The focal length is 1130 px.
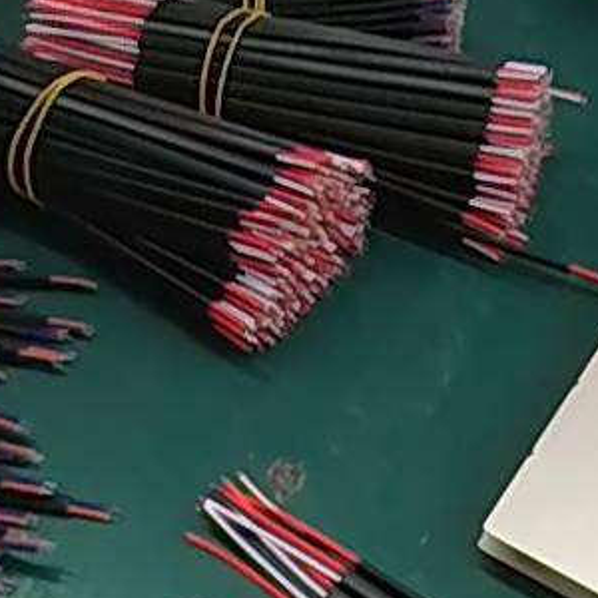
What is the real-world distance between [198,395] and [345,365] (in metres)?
0.04

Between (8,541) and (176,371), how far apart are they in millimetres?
65

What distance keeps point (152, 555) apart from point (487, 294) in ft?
0.41

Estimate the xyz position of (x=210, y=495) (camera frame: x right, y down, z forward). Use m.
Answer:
(-0.023, 0.051, 0.301)

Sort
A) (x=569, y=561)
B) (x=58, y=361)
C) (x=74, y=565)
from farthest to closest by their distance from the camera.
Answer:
(x=58, y=361)
(x=74, y=565)
(x=569, y=561)

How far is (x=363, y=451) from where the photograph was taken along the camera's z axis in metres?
0.31

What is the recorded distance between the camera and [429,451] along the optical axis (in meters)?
0.31

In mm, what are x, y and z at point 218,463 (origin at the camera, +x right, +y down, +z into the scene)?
(-21, 44, 308)

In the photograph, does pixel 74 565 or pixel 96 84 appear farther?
pixel 96 84

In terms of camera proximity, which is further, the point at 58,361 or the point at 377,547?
the point at 58,361

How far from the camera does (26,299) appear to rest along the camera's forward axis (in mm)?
353

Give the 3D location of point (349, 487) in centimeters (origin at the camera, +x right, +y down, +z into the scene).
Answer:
(1.4, 5.0, 30.5)

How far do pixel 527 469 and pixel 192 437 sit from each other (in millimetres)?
92

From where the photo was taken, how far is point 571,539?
10.71 inches

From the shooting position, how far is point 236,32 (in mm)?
363

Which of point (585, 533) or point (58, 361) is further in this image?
point (58, 361)

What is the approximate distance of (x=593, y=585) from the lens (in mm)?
266

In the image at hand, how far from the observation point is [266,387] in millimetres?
328

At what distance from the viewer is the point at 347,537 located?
295 mm

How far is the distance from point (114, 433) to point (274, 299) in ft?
0.19

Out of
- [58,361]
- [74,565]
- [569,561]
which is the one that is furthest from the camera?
[58,361]

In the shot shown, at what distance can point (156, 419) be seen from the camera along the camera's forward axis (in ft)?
1.05

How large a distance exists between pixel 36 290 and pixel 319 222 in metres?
0.09
